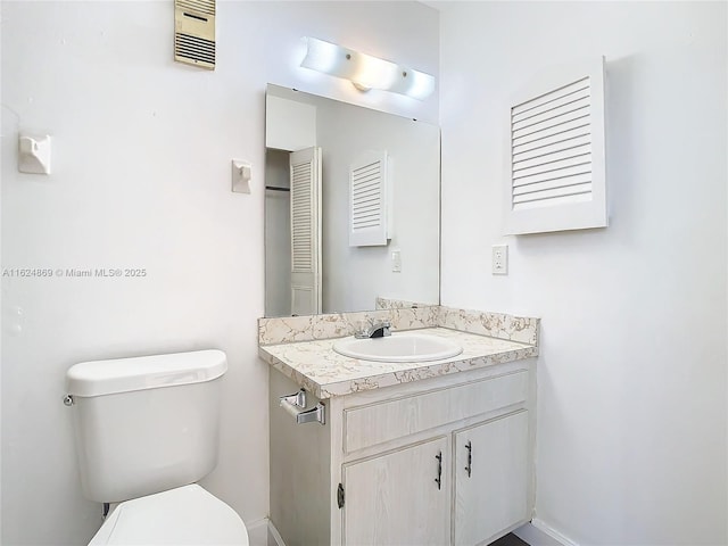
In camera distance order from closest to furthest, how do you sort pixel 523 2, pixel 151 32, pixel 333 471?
pixel 333 471, pixel 151 32, pixel 523 2

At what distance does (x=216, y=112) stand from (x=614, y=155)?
1.37m

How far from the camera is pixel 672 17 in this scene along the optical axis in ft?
3.69

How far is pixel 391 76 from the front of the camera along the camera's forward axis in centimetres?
179

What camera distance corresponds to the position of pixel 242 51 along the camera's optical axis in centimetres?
147

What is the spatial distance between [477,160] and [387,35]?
738mm

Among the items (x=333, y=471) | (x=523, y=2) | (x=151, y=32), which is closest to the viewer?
(x=333, y=471)

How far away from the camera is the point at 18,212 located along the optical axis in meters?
1.14

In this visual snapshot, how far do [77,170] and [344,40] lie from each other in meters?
1.18

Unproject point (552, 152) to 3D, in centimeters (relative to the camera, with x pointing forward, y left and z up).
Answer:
(137, -67, 42)

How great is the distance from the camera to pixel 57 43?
119 cm

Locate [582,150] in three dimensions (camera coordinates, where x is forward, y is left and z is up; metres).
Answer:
(1.27, -0.72, 0.40)

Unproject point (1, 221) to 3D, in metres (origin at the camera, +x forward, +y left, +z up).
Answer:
(1.12, 1.05, 0.15)

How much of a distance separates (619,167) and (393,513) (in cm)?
129

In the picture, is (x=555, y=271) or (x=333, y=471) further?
(x=555, y=271)

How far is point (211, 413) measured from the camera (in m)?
1.23

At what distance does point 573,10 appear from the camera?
1.38 meters

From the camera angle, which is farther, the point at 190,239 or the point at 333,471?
the point at 190,239

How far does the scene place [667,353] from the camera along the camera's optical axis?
1.15 metres

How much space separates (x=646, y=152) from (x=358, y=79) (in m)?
1.15

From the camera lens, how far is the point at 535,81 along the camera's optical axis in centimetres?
142

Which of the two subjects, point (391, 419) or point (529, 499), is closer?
point (391, 419)

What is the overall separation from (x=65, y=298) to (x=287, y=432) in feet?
2.71
